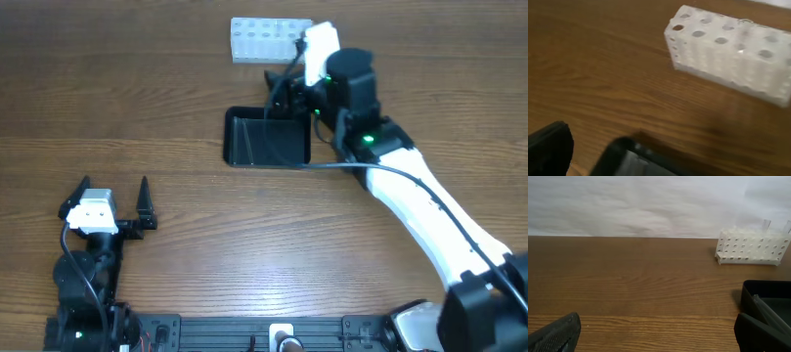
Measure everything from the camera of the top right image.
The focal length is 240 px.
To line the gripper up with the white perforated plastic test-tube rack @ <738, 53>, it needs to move 63 mm right.
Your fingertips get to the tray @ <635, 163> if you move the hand 66 mm left, 183 mm down and 133 mm forward.
